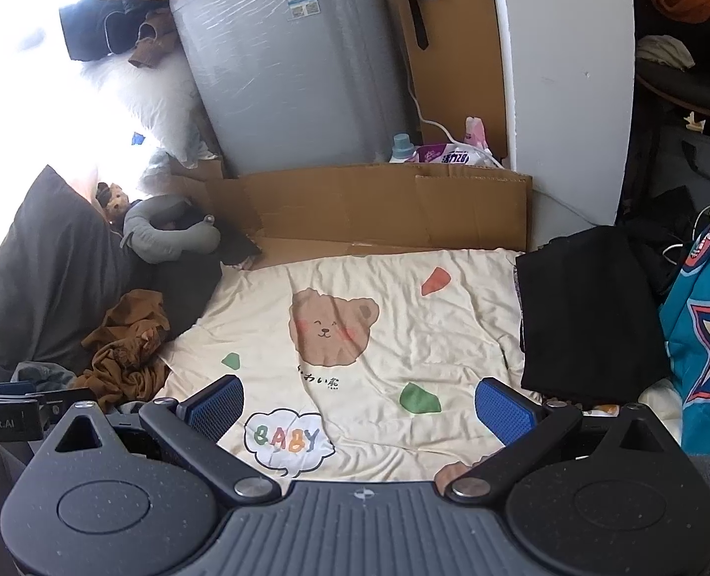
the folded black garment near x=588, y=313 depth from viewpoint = 21 in.
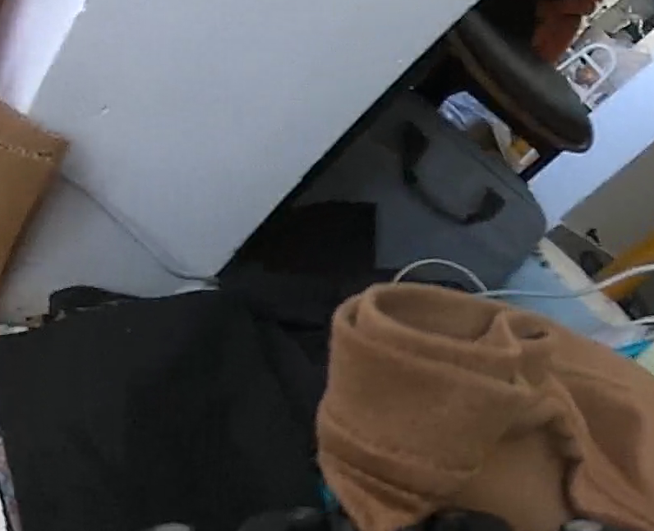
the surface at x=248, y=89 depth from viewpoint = 16 in.
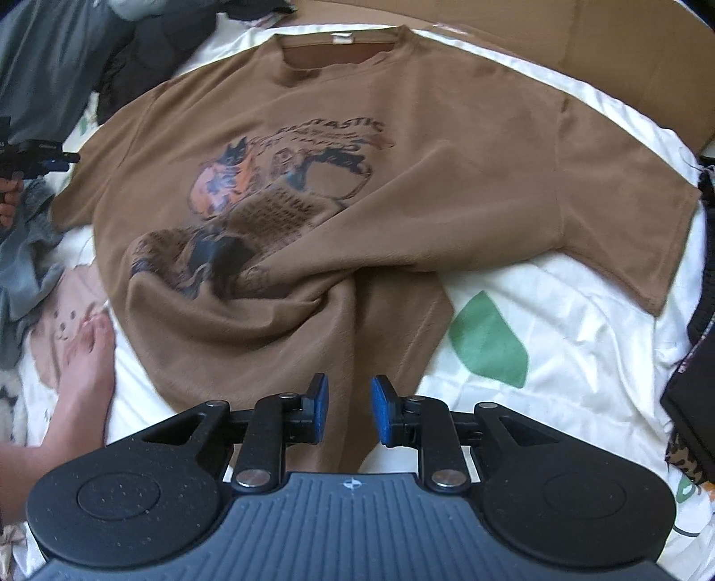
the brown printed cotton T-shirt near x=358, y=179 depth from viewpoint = 9 in.
